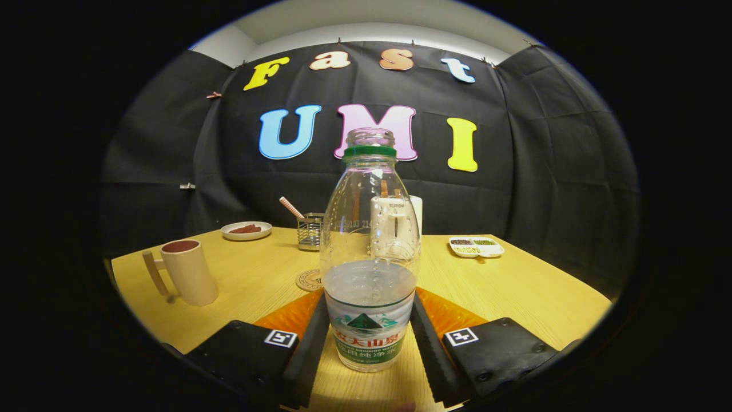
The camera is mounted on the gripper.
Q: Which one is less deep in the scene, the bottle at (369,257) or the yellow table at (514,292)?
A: The bottle.
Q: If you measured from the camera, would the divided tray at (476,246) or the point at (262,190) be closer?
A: The divided tray at (476,246).
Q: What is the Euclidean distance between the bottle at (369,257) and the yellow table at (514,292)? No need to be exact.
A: About 33 cm.
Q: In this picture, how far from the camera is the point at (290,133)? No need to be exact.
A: About 72 cm.
